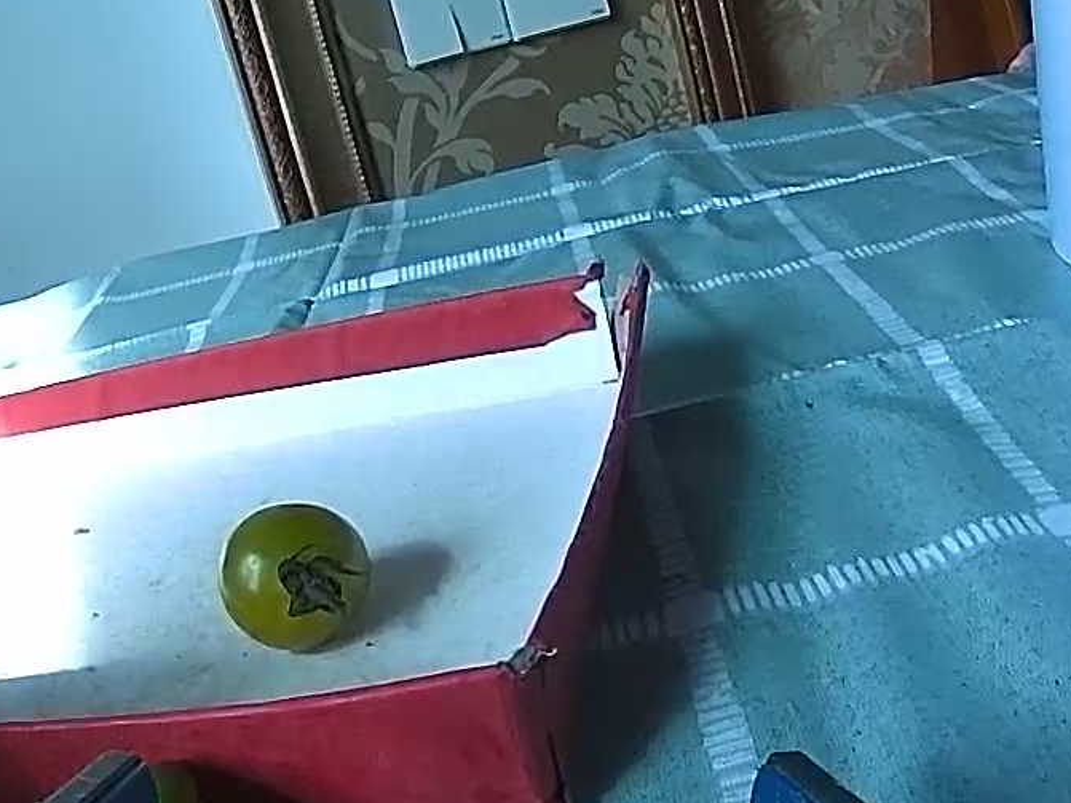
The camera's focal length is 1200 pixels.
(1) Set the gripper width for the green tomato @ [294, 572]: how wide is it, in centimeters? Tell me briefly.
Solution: Edge to edge, the green tomato @ [294, 572] spans 3.4 cm.
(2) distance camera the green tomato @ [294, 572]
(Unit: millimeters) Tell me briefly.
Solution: The camera is separated from the green tomato @ [294, 572] by 260 mm.
